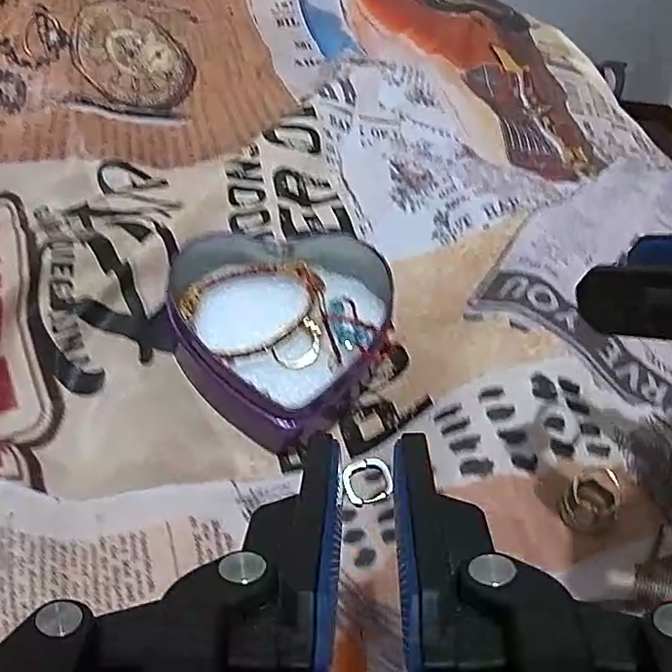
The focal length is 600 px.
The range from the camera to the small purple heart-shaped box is 8.9 in.
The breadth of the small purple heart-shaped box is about 3.5 in.
